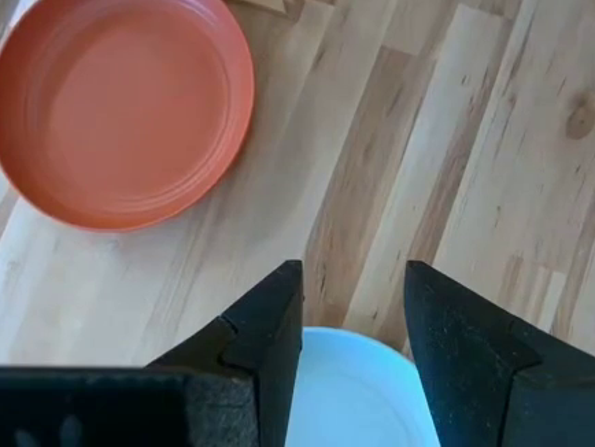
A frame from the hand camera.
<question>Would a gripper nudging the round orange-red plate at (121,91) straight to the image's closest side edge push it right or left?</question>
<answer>left</answer>
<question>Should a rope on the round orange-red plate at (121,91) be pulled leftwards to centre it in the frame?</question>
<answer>no</answer>
